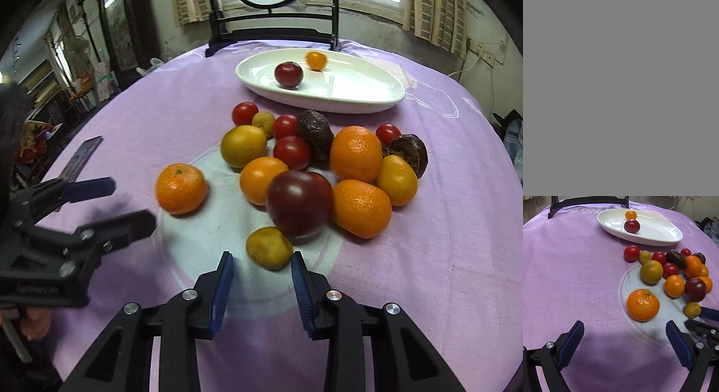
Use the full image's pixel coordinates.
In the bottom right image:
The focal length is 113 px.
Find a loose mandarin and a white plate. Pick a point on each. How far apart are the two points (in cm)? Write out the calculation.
Loose mandarin: pixel (643, 305), depth ≈ 13.1 cm
White plate: pixel (663, 231), depth ≈ 31.8 cm
Gap across the image ≈ 23.7 cm
Depth gap = 31.8 − 13.1 = 18.7 cm
Total distance = √(gap across the image² + depth gap²) = √(23.7² + 18.7²) = 30.2 cm
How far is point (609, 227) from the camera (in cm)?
21.4
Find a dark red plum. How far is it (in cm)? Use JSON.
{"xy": [632, 225], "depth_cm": 24.0}
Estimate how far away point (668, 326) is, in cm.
10.7
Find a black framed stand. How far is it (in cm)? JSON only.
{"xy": [589, 198], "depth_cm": 36.6}
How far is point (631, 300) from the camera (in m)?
0.14
